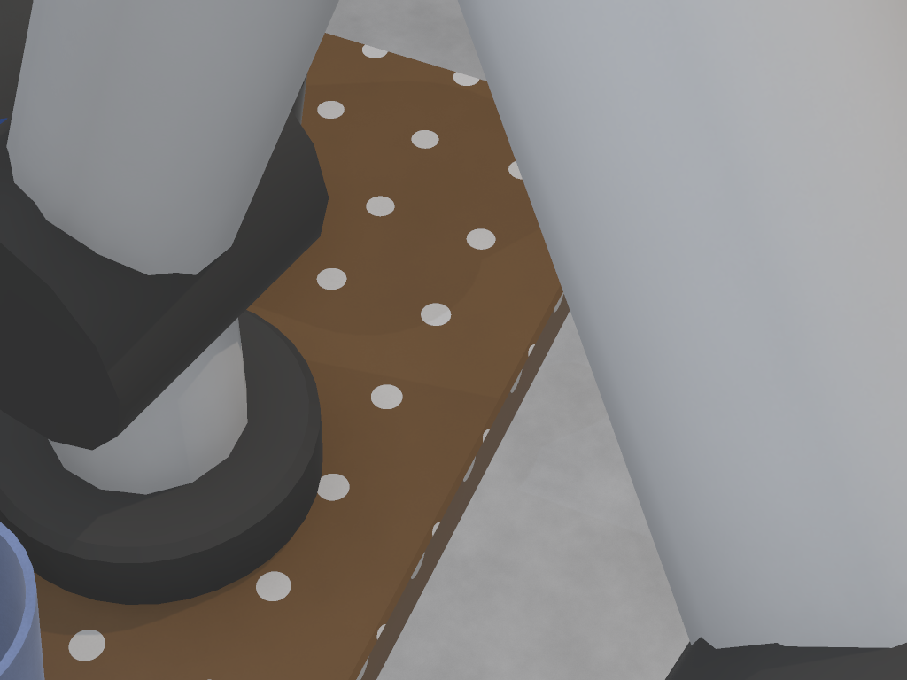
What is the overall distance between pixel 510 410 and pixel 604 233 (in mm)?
412

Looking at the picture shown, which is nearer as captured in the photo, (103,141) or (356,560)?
(103,141)

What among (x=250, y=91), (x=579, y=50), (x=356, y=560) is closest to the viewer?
(x=579, y=50)

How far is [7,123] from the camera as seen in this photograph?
1.622 feet

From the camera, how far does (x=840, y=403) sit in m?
0.242

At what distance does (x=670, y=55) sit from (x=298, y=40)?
173mm

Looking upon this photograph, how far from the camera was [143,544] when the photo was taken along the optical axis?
0.553 m

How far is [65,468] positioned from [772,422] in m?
0.379

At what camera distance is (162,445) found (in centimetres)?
55.0

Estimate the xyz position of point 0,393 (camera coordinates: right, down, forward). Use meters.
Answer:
(-0.147, 0.017, 0.521)

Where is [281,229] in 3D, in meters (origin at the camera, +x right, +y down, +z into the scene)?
(-0.055, -0.035, 0.515)

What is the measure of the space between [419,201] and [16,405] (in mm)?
247

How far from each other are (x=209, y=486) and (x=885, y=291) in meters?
0.368

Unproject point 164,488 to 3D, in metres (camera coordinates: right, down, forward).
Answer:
(-0.102, 0.052, 0.568)

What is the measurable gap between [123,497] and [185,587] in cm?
3.9

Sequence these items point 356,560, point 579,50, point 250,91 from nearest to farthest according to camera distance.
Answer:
point 579,50 → point 250,91 → point 356,560

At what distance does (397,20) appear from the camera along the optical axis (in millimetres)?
1908

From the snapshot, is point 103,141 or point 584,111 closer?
point 584,111

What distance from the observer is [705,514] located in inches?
10.16

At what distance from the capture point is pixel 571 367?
5.132 feet

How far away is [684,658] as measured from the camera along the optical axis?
11.04 inches

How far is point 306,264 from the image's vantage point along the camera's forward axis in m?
0.689
